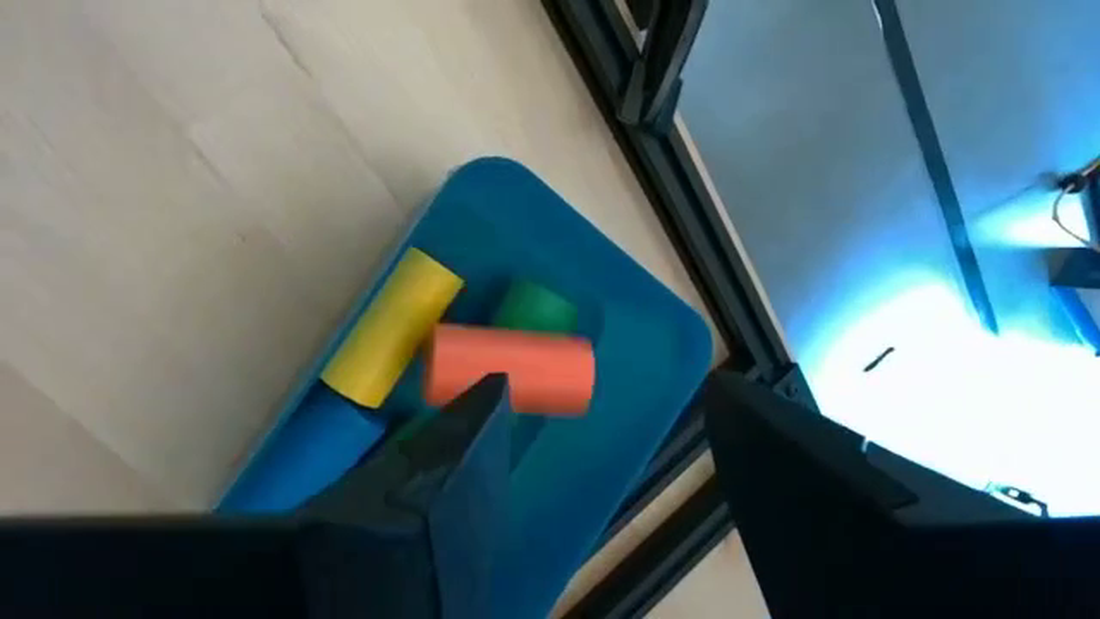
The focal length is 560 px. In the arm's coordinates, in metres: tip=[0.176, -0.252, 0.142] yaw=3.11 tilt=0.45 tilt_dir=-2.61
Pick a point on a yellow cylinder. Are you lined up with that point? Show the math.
Yellow cylinder: pixel (421, 286)
Going straight down, the gripper lands at: (474, 327)
Gap right in the picture: about -0.014 m
Gap up in the picture: about 0.014 m
Picture right, in the arm's axes = (cos(yaw), sin(yaw)) = (cos(3.11), sin(3.11)) = (-1.000, 0.032)
Picture up, in the arm's axes = (-sin(yaw), cos(yaw)) = (-0.032, -1.000)
Move = gap right * picture right + gap up * picture up = -0.014 * (-1.000, 0.032) + 0.014 * (-0.032, -1.000) = (0.014, -0.014) m
Target = tip + move = (0.176, -0.252) + (0.014, -0.014) = (0.190, -0.266) m
Length of the move = sqrt(0.014^2 + (-0.014)^2) = 0.01980 m
Lined up (within 0.02 m)? 0.01980 < 0.02, so yes
